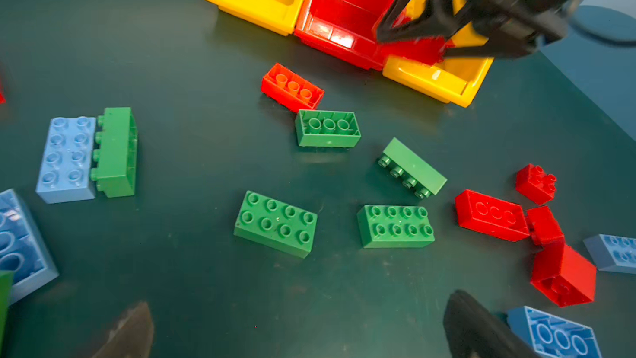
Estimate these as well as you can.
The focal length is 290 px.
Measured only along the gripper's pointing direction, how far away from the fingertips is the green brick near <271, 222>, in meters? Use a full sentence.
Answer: The remaining forward travel before the fingers are even with the green brick near <271, 222> is 0.120 m.
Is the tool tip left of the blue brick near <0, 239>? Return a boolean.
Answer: False
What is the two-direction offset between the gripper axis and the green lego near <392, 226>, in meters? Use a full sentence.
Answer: It's 0.091 m right and 0.090 m down in the gripper's frame.
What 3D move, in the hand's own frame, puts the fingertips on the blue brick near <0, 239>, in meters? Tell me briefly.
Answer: Shift 0.185 m left, 0.046 m down and 0.082 m forward.
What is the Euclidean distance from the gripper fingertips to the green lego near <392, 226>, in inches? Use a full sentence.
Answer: The distance separating the green lego near <392, 226> from the fingertips is 7.4 in.
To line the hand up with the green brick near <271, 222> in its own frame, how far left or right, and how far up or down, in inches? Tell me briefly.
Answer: The gripper should go 0.6 in left and 2.7 in down.
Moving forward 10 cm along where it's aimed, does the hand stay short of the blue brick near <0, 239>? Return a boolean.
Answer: False
